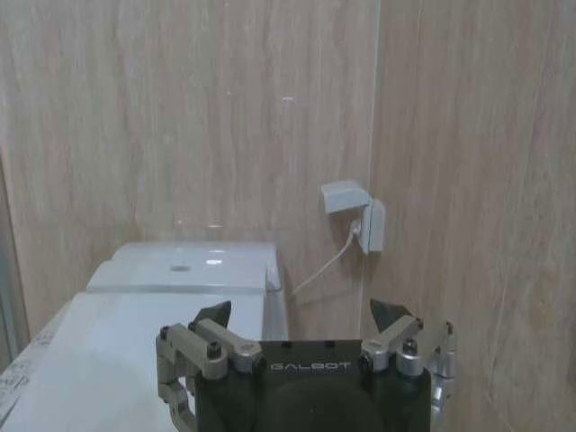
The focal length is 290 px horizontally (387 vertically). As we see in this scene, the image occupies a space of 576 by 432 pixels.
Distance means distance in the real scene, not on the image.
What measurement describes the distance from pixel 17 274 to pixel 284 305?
2.777 ft

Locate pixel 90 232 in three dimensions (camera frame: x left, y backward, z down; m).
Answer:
(0.605, -0.881, 0.027)

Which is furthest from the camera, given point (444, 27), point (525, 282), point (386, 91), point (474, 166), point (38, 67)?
point (38, 67)

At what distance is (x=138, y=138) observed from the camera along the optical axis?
2.738 ft

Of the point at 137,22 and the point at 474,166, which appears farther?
the point at 137,22

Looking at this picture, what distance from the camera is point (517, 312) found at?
13.40 inches

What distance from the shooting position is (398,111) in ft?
2.21

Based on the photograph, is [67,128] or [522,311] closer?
[522,311]

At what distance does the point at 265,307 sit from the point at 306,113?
1.464ft

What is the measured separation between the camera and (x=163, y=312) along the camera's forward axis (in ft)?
1.81

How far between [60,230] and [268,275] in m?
0.68

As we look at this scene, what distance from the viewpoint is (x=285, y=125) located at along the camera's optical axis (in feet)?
2.75

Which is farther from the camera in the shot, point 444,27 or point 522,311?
point 444,27

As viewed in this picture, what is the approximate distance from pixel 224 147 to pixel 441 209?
0.58m

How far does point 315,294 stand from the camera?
92.9cm

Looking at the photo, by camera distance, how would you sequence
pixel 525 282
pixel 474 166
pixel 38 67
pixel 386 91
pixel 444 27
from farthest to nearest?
1. pixel 38 67
2. pixel 386 91
3. pixel 444 27
4. pixel 474 166
5. pixel 525 282

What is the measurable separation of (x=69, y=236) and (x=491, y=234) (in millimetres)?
1060

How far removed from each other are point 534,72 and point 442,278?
257 mm

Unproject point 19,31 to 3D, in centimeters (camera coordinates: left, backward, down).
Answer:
(73.9, -79.9, -38.6)

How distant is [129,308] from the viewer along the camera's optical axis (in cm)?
56.1

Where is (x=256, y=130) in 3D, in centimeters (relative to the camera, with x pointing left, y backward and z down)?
(9.9, -83.7, -19.4)

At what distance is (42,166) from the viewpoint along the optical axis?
33.35 inches

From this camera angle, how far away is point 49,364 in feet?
1.60
